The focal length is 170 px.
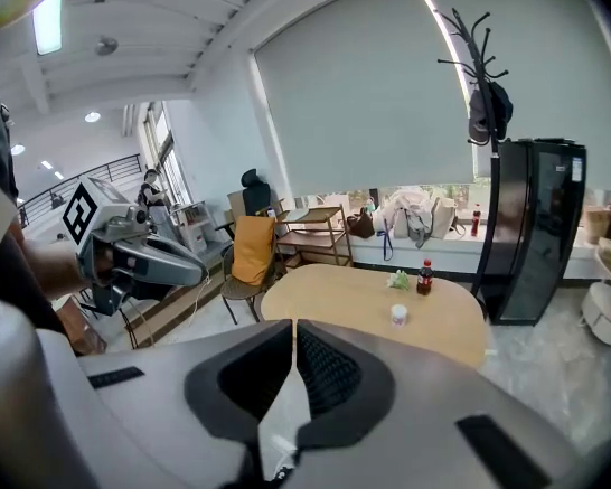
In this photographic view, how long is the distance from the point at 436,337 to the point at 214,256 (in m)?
2.465

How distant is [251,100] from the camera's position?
1348 millimetres

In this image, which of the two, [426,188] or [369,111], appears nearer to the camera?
[369,111]

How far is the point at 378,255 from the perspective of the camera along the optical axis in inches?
56.09

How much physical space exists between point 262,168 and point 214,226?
136.0 centimetres

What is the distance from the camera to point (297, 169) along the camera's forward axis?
5.679 feet

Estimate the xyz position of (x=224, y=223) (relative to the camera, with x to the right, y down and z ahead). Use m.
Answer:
(-1.318, -0.343, 2.558)

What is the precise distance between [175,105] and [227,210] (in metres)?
2.373

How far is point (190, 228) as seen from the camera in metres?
2.164

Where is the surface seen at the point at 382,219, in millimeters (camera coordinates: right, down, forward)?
(641, -203, 1340)

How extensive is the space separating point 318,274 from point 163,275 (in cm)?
86.1

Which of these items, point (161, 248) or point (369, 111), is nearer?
point (161, 248)

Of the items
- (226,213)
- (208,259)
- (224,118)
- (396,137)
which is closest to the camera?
(396,137)

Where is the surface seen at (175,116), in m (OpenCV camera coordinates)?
(-2.426, -2.391, 2.175)

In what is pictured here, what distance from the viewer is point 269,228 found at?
1123mm

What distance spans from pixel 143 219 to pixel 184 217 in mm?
2453

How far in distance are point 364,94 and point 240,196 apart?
5.817 ft

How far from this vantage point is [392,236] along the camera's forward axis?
1.295 m

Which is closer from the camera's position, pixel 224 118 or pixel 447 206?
pixel 447 206

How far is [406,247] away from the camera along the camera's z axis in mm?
1251

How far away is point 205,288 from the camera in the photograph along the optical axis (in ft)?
5.752

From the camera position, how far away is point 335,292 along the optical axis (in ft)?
2.631

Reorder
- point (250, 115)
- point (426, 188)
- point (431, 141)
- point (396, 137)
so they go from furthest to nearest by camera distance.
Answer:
1. point (250, 115)
2. point (426, 188)
3. point (396, 137)
4. point (431, 141)
